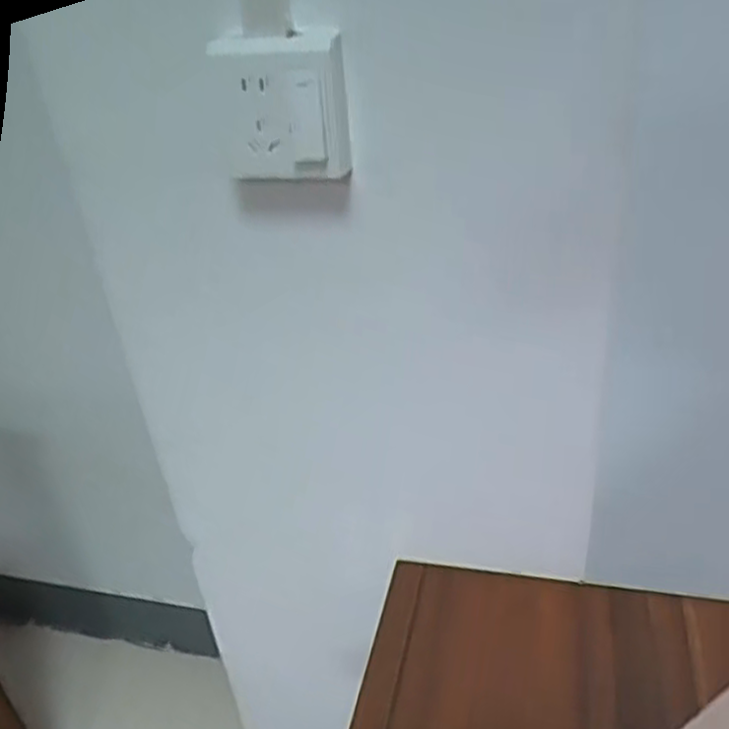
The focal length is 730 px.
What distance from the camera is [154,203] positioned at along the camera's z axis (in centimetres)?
60.7

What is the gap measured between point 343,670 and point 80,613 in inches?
40.39

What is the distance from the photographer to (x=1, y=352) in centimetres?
141.3

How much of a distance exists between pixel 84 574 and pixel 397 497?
1122mm

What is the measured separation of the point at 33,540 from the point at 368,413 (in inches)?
46.60

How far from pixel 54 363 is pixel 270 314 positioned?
36.12 inches

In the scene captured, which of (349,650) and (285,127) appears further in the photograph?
(349,650)

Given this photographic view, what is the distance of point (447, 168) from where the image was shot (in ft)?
1.719

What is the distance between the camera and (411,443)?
2.352 ft

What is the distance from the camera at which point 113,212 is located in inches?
24.80

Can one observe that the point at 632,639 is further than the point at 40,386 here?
No

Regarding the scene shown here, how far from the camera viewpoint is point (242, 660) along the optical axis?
89.6 cm

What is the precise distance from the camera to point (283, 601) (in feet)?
2.822

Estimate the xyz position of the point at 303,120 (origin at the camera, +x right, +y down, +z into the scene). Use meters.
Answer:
(-0.041, -0.164, 0.493)

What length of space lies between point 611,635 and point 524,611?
0.076m

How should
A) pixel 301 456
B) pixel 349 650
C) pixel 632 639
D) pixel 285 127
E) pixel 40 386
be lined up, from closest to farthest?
pixel 285 127, pixel 632 639, pixel 301 456, pixel 349 650, pixel 40 386

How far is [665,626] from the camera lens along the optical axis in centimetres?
63.5

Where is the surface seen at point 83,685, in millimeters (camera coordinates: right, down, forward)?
(-586, 668, 1524)

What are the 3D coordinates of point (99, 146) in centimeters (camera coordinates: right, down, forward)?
(-21.0, -17.3, 58.1)

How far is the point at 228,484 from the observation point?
812 millimetres

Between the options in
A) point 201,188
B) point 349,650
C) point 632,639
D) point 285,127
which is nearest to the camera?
point 285,127

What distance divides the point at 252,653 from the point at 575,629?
1.377 feet

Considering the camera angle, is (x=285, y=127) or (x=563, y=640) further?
(x=563, y=640)
